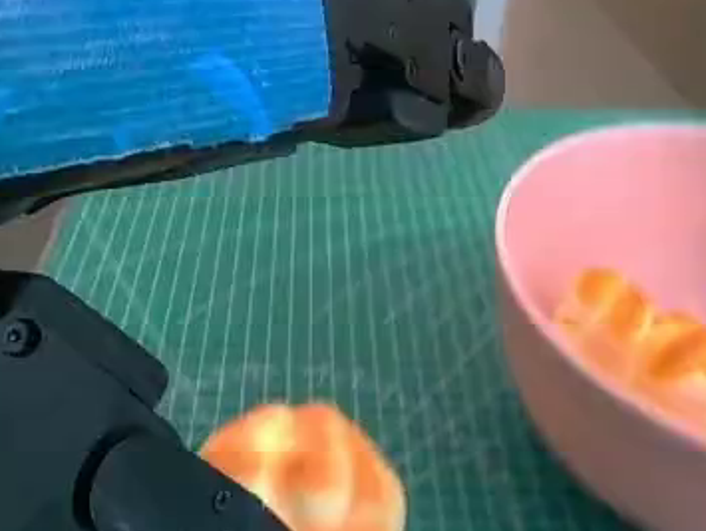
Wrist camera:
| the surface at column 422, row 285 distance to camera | 15.6 in |
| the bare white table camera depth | not in view |
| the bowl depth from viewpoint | 8.3 in |
